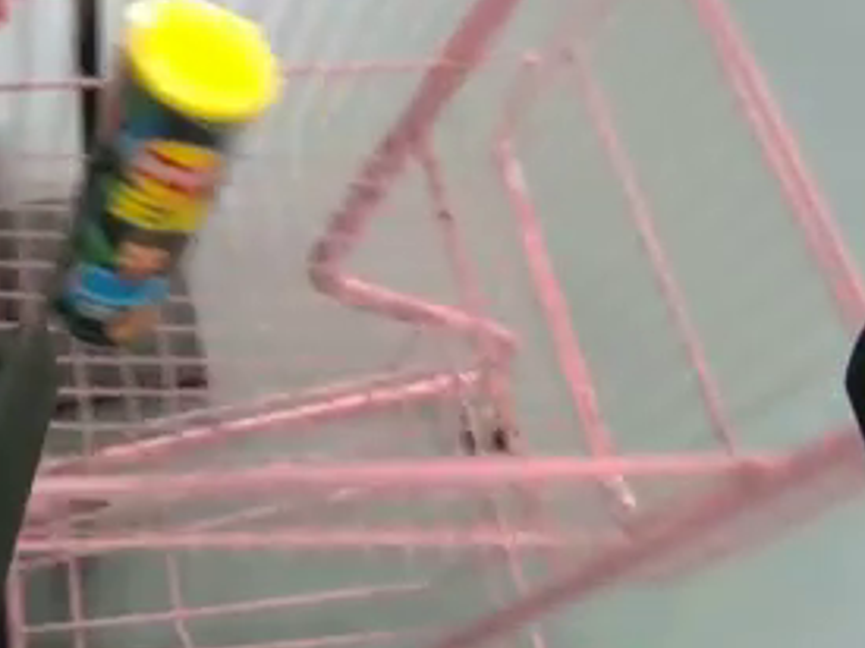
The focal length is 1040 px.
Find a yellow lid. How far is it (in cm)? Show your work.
Pixel: (199, 51)
Opposite edges: (129, 23), (275, 97)
Apparent size = √((275 - 129)² + (97 - 23)²) = 164 px
Physical size ≈ 7.0 cm
Distance = focal length · physical size / apparent size = 1040 · 7.0 / 164 = 44.4 cm
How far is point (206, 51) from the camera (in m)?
0.465
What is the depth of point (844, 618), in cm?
136.1
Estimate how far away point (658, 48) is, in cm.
178.4
